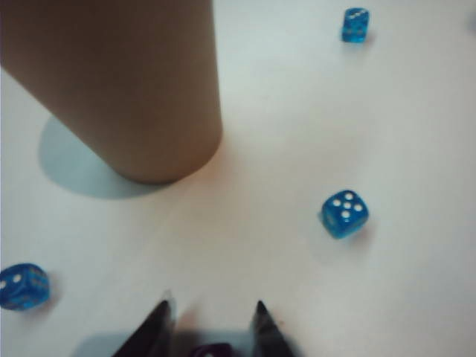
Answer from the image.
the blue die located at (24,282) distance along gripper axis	1.3 cm
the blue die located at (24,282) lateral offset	left by 6.1 cm
